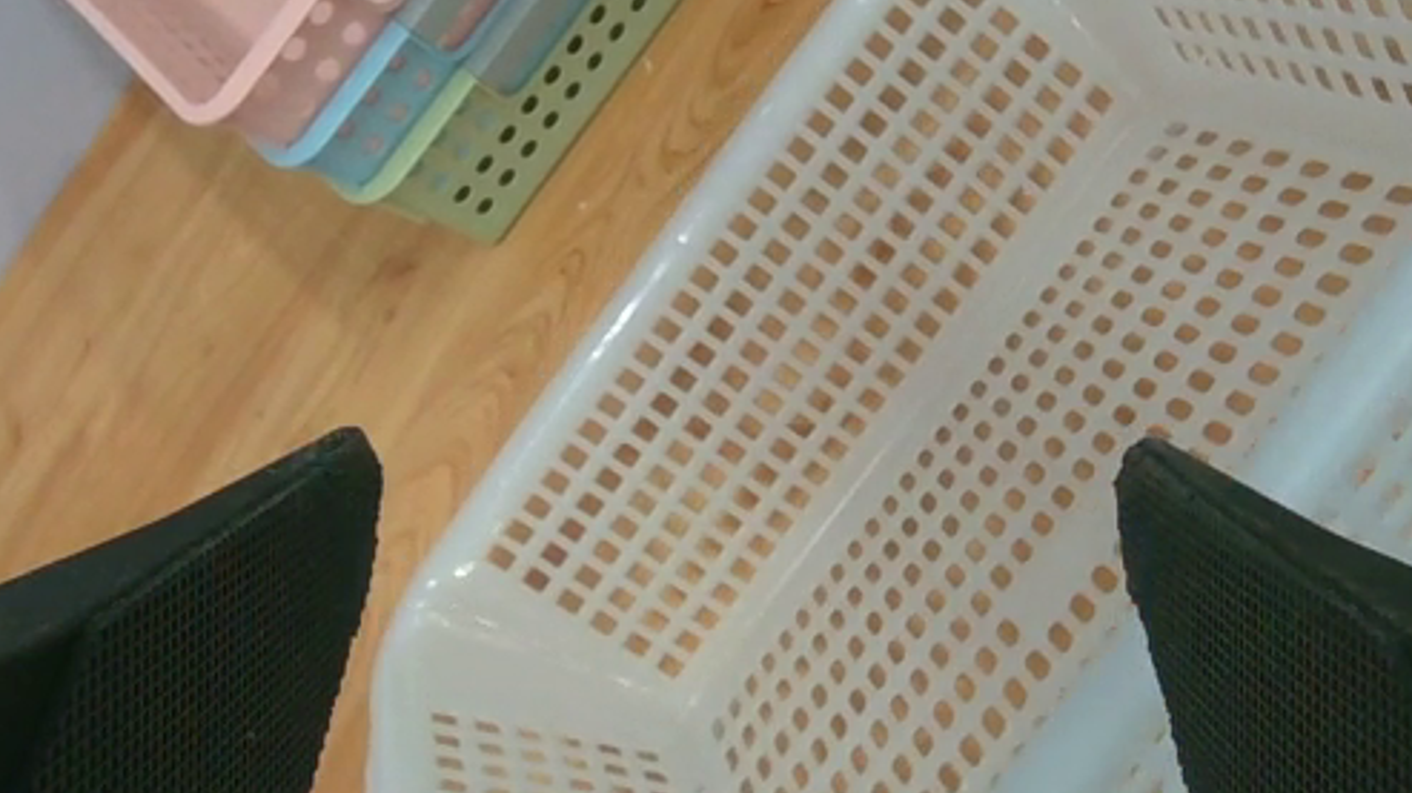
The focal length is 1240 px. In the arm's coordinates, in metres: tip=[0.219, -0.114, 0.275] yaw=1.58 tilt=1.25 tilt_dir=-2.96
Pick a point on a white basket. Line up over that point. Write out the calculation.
White basket: pixel (1221, 158)
Where the gripper would land: (1141, 623)
Error right in the image ~ 0.039 m
Error up in the image ~ 0.139 m
Image right, in the arm's axes = (cos(yaw), sin(yaw)) = (cos(1.58), sin(1.58)) = (-0.009, 1.000)
Image up, in the arm's axes = (-sin(yaw), cos(yaw)) = (-1.000, -0.009)
Move = error right * image right + error up * image up = 0.039 * (-0.009, 1.000) + 0.139 * (-1.000, -0.009) = (-0.139, 0.038) m
Goal = tip + move = (0.219, -0.114) + (-0.139, 0.038) = (0.080, -0.076) m
Length of the move = sqrt((-0.139)**2 + 0.038**2) = 0.144 m
Lined up to begin with (within 0.02 m)? 0.144 >= 0.02, so no
